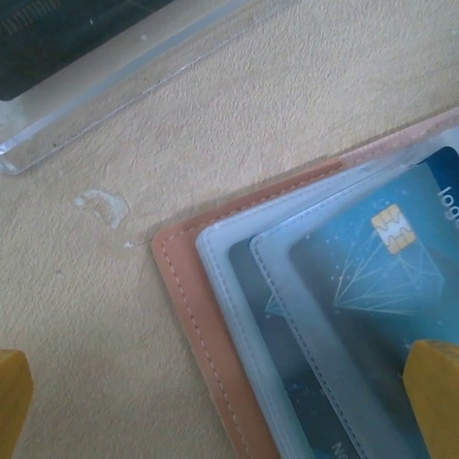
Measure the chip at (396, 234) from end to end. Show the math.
Actual span: about 1.1 cm
Endpoints: (382, 210), (405, 248)
Span in pixels = sqrt((405 - 382)^2 + (248 - 210)^2) = 44 px
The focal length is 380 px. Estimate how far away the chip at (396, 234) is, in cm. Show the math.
Distance = focal length * actual span / span in pixels = 380 * 1.1 / 44 = 9.5 cm
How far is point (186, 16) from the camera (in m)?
0.113
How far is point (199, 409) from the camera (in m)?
0.102
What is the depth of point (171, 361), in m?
0.104
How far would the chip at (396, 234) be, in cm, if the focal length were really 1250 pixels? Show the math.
Distance = focal length * actual span / span in pixels = 1250 * 1.1 / 44 = 31.2 cm
